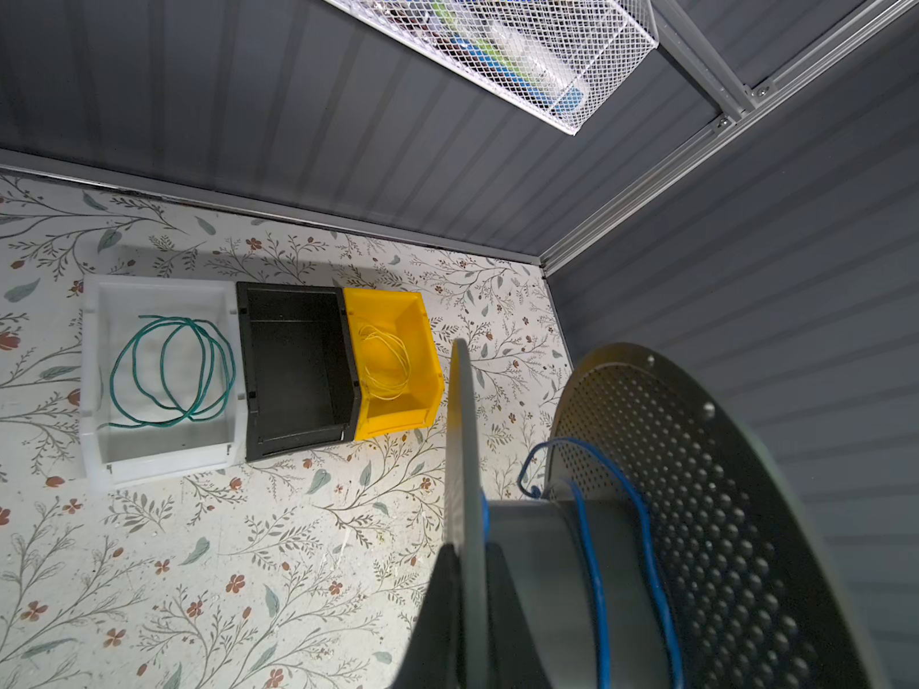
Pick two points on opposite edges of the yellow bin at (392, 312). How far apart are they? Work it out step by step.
True span ≈ 18.3 cm
Edges: (390, 291), (401, 430)
Span in pixels = √((401 - 390)² + (430 - 291)²) = 139 px
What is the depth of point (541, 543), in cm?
12.7
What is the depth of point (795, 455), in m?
0.601
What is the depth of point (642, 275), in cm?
79.7
